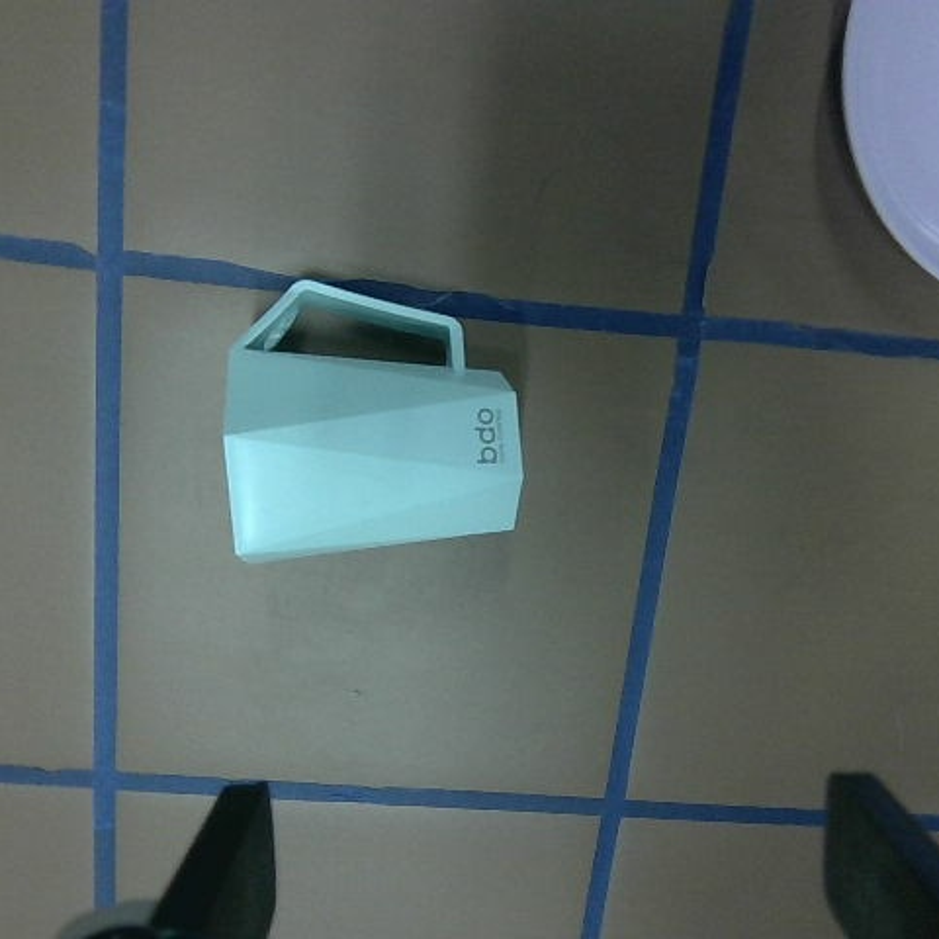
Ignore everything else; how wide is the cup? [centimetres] 10.6
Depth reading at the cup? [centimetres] 32.0
